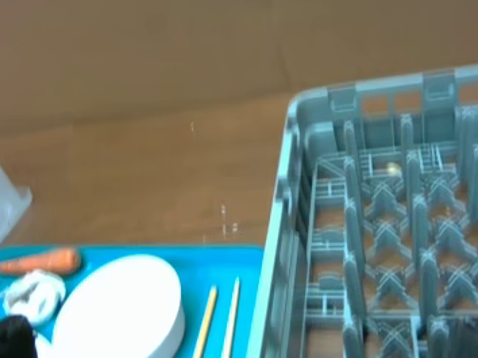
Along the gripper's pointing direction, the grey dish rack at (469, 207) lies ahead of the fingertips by 0.294 m.
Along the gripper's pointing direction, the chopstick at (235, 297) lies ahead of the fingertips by 0.262 m.
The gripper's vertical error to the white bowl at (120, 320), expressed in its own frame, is 0.202 m down.
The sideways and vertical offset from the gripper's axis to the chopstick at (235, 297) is 0.008 m to the left and 0.206 m down.
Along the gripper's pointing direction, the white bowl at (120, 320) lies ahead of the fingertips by 0.226 m.
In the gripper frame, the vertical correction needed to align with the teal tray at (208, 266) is 0.204 m down.
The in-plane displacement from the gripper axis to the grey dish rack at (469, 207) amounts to 0.212 m to the right and 0.124 m down.
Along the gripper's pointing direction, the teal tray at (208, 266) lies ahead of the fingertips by 0.310 m.
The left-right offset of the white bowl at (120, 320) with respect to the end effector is 0.108 m to the left.
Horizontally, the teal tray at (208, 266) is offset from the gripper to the left.
